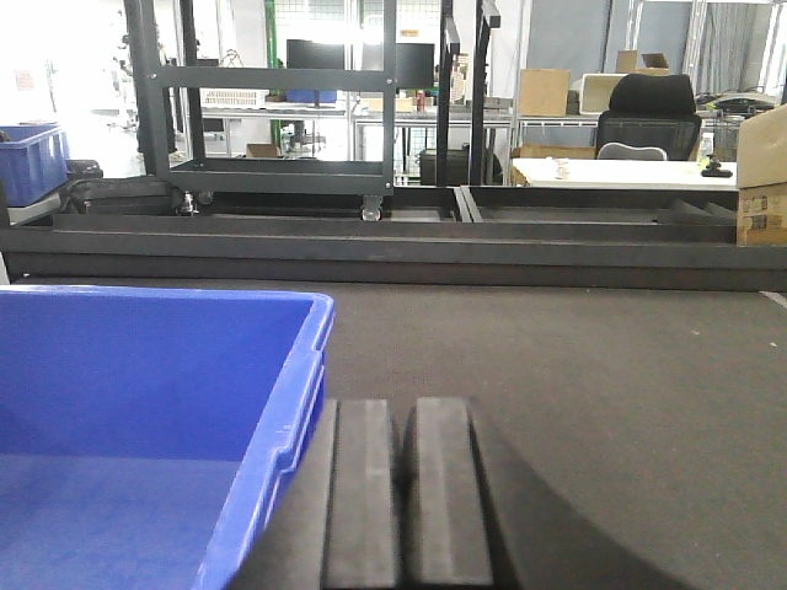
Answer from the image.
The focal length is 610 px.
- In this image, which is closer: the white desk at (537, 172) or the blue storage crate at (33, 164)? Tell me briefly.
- The blue storage crate sits closer.
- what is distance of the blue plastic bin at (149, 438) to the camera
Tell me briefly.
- 22.9 inches or so.
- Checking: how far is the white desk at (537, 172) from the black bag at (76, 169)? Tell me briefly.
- roughly 66.5 inches
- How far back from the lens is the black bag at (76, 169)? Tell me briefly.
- 64.8 inches or so.
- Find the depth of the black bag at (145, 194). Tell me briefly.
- Estimated at 65.7 inches.
